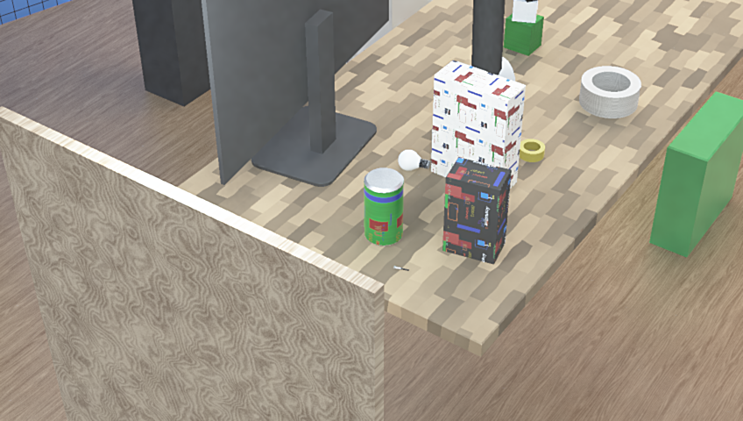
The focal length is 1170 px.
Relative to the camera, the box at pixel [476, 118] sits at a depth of two hundred one centimetres.
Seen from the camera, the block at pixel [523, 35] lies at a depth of two hundred forty-five centimetres.
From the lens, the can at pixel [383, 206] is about one hundred ninety-two centimetres away.
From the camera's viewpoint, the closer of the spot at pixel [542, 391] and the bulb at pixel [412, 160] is the bulb at pixel [412, 160].
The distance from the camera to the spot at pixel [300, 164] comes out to two hundred fifteen centimetres.
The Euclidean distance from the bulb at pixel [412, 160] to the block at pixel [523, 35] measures forty-nine centimetres.
